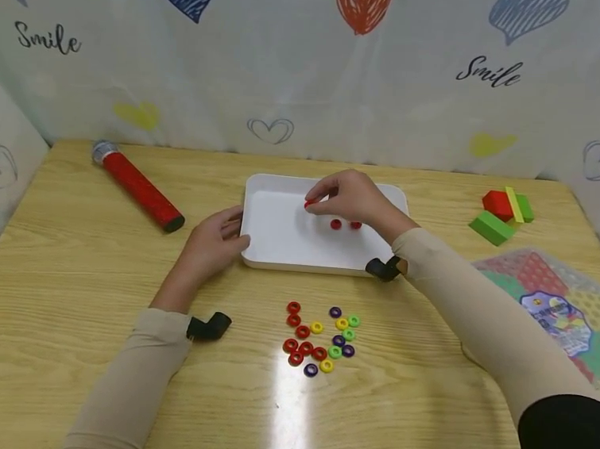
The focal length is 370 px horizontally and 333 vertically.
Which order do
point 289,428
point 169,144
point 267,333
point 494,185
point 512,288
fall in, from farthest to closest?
point 494,185 > point 169,144 > point 512,288 > point 267,333 > point 289,428

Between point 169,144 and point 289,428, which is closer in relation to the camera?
point 289,428

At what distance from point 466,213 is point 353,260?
253 mm

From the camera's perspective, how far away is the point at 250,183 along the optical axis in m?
0.65

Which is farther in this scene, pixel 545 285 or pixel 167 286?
pixel 545 285

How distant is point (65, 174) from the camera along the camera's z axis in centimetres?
60.4

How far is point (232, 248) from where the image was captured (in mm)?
501

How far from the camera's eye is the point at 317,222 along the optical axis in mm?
629

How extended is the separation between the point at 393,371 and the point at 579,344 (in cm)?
27.4

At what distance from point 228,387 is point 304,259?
0.756 ft

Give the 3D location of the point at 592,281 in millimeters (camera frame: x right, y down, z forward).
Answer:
(472, 103, 640)

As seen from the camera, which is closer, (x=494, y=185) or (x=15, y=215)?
(x=15, y=215)

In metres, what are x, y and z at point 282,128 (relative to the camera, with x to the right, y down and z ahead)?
(-0.032, -0.184, 0.637)

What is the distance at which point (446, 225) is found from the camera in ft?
2.21

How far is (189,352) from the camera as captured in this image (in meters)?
0.47

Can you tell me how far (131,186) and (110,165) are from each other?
2.36 inches

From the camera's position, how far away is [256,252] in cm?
57.0

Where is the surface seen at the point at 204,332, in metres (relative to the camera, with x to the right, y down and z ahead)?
(-0.122, 0.153, 0.456)

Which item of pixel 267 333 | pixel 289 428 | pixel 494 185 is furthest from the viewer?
pixel 494 185

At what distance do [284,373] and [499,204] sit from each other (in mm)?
500

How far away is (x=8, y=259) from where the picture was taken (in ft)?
1.64

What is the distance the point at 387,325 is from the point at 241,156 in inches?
16.88

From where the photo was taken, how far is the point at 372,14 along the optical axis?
18.05 inches
